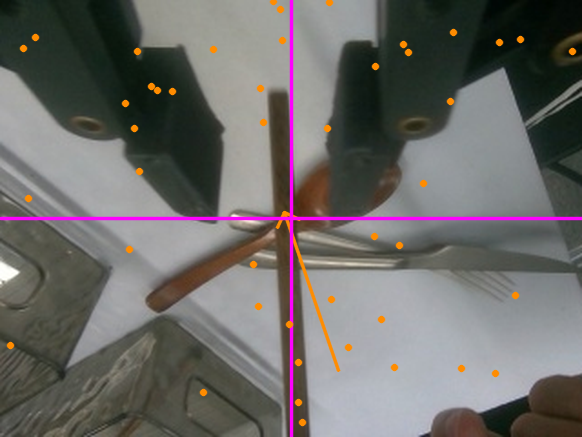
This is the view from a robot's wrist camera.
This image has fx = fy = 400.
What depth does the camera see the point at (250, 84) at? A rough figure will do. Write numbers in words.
twenty centimetres
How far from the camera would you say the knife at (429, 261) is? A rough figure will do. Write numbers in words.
twenty-six centimetres
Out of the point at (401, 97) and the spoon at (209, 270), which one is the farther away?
the spoon at (209, 270)
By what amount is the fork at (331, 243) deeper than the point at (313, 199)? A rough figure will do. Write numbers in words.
three centimetres
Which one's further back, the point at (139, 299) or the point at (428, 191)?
the point at (139, 299)
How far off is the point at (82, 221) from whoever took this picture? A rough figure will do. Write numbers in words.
twenty-four centimetres
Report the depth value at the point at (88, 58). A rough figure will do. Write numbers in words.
six centimetres
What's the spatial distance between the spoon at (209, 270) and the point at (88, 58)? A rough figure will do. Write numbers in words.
twenty-one centimetres
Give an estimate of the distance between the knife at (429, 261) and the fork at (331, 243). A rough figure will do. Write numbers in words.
seven centimetres
